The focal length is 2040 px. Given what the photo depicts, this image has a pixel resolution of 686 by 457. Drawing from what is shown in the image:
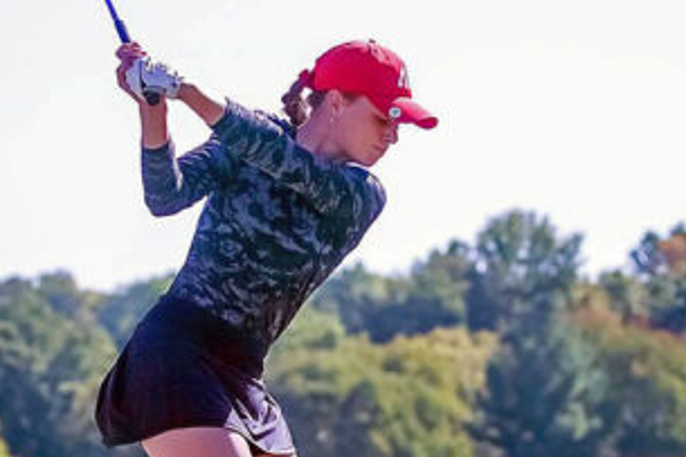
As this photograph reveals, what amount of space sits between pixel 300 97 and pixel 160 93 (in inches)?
36.0

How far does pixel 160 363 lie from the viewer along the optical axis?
7.47 metres

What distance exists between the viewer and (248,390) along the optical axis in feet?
25.3

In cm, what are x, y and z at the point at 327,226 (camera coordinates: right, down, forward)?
(-6, -1, 767)

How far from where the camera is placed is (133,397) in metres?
7.51

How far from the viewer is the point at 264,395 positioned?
7.82 meters

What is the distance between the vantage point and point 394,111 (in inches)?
304

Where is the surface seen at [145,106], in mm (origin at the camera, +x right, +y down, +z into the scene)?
(-700, -429, 7226)

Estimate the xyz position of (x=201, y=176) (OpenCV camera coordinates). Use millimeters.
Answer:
(-520, -190, 7491)

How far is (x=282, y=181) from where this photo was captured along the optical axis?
7.41 meters

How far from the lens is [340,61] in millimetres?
7799

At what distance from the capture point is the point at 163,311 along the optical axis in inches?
300

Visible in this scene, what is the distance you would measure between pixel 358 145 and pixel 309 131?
0.65ft

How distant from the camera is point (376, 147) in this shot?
7864 millimetres
